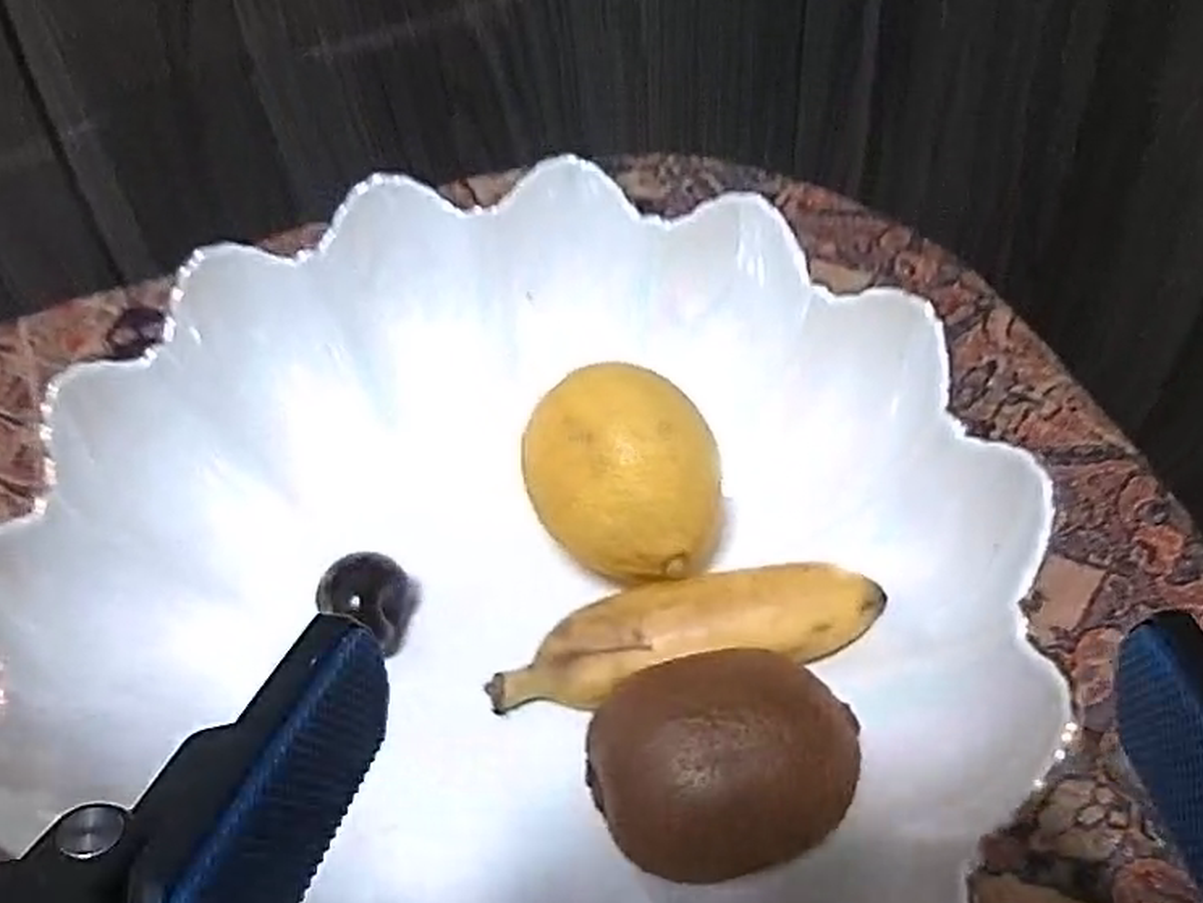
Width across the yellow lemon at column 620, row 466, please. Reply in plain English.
The width across the yellow lemon at column 620, row 466 works out to 5.2 cm.

